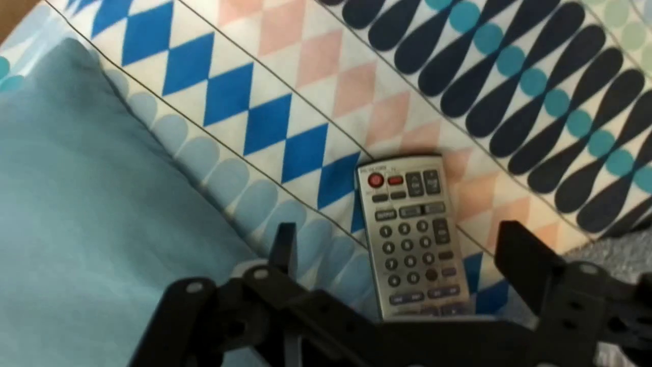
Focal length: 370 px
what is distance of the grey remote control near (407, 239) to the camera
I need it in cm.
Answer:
20.4 cm
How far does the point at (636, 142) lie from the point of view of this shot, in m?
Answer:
0.221 m
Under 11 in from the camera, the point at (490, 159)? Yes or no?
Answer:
Yes
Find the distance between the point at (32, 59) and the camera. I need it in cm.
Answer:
21.0 cm
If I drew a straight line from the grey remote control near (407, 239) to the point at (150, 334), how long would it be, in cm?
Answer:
14.3 cm
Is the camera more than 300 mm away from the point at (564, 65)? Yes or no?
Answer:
No
